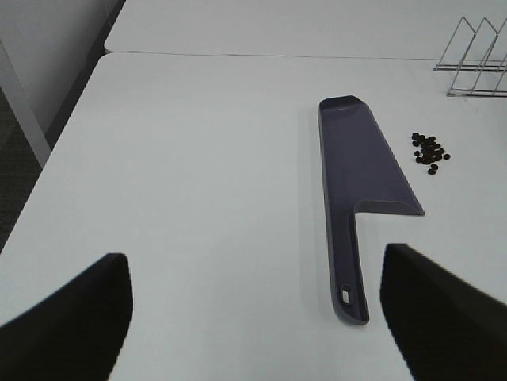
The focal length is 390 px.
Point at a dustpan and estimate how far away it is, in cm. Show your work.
Position in the image: (362, 167)
Edges: (324, 212), (420, 205)
Size in pixels = sqrt((420 - 324)**2 + (212 - 205)**2) = 96 px
True size ~ 10.6 cm
Depth = focal length * true size / size in pixels = 390 * 10.6 / 96 = 43.1 cm
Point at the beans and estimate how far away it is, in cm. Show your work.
Position in the image: (429, 152)
Edges: (412, 136), (438, 161)
Size in pixels = sqrt((438 - 412)**2 + (161 - 136)**2) = 36 px
True size ~ 4.5 cm
Depth = focal length * true size / size in pixels = 390 * 4.5 / 36 = 48.8 cm
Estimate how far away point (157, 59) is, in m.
0.612
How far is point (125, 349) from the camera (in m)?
0.331
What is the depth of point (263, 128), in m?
0.516
